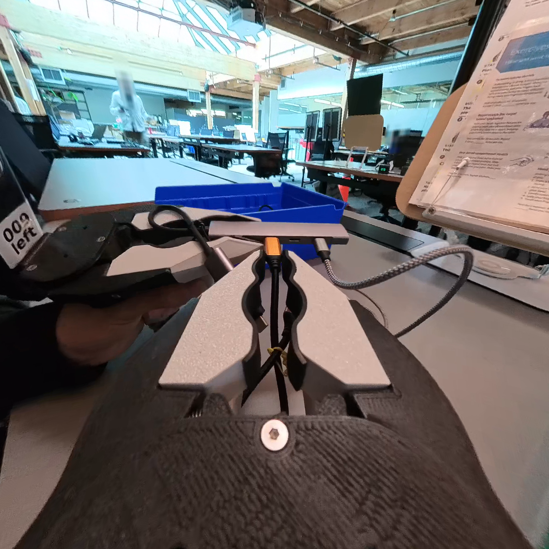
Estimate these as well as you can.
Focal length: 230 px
The extra depth of the spot at pixel [269, 203] over the hub located at [277, 230] is 38 cm.
The extra depth of the spot at pixel [210, 147] over the orange plug located at [272, 246] is 345 cm.
The extra depth of the spot at pixel [19, 498] over the spot at pixel [410, 507] is 10 cm.
